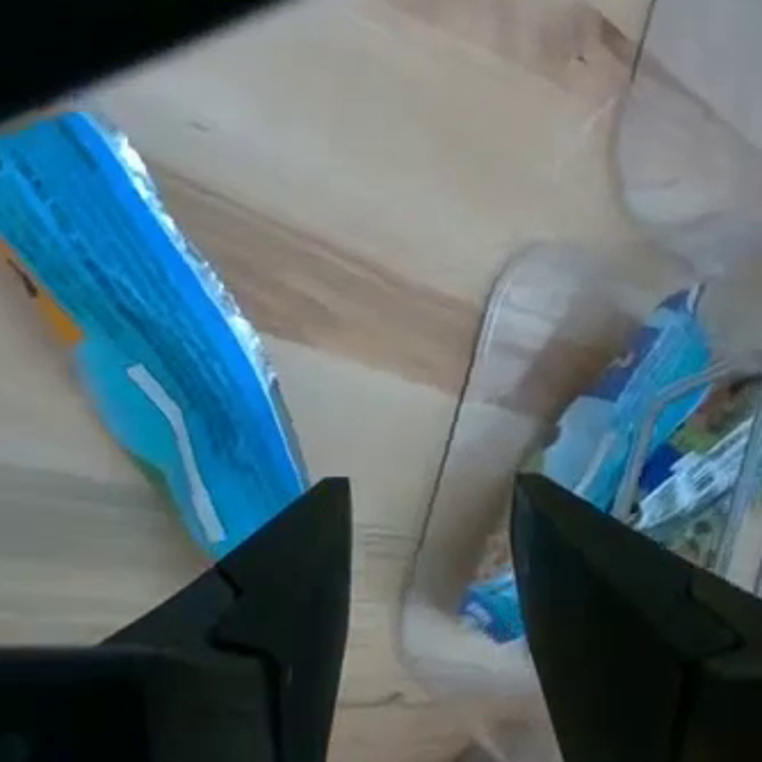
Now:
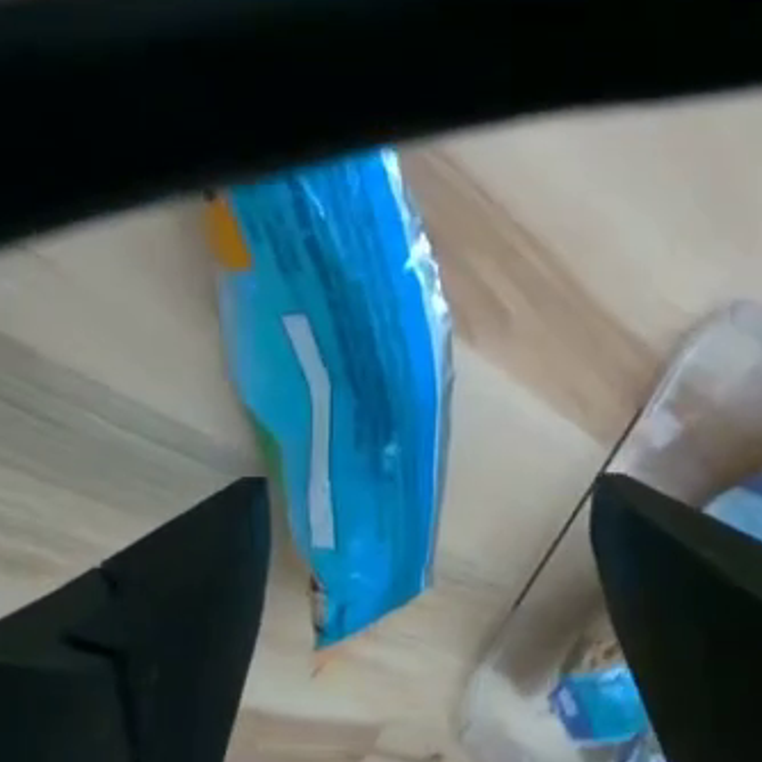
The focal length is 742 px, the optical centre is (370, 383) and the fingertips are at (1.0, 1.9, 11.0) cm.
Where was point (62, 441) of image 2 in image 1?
out of view
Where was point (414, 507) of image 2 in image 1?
[279, 487]
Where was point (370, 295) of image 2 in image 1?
[181, 332]
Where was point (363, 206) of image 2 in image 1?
[154, 267]
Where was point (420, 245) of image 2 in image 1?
[213, 282]
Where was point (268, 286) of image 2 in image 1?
[104, 349]
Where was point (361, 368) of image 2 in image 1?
[196, 391]
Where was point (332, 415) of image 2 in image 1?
[190, 435]
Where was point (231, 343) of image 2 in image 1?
[96, 402]
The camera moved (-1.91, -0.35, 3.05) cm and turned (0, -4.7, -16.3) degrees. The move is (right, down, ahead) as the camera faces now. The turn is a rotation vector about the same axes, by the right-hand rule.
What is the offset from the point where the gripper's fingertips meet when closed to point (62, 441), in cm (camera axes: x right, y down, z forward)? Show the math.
In image 1: out of view, so can't triangulate
Depth ≈ 13.0 cm
Right of the camera = (x - centre x) * depth / focal length = (62 - 370) * 13.0 / 742 = -5.4 cm
Down from the camera = (y - centre y) * depth / focal length = (441 - 383) * 13.0 / 742 = 1.0 cm
Offset = (right, down, depth) - fingertips = (-5.4, 1.0, 13.0) - (1.0, 1.9, 11.0) = (-6.4, -0.9, 2.0) cm
Between the fingers? no
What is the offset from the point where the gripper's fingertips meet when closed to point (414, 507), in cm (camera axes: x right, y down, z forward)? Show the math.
In image 1: (279, 487)
Lens distortion: small
Without the rotation = (279, 487) rotated by (0, 4.7, 16.3) degrees = (314, 465)
Parallax in x = 314 - 414 = -100 px
Pixels from centre = 314 - 370 = -56 px
Depth = (focal length * move right - pixels from centre * move ahead) / parallax = (742 * (-1.91) - (-56) * 3.05) / (-100) = (-1417.22 - (-170.8)) / (-100) = -1246.42 / (-100) = 12.5 cm
Right of the camera = (x - centre x) * depth / focal length = (414 - 370) * 12.5 / 742 = 0.7 cm
Down from the camera = (y - centre y) * depth / focal length = (507 - 383) * 12.5 / 742 = 2.1 cm
Offset = (right, down, depth) - fingertips = (0.7, 2.1, 12.5) - (1.0, 1.9, 11.0) = (-0.3, 0.2, 1.5) cm
Between the fingers? maybe
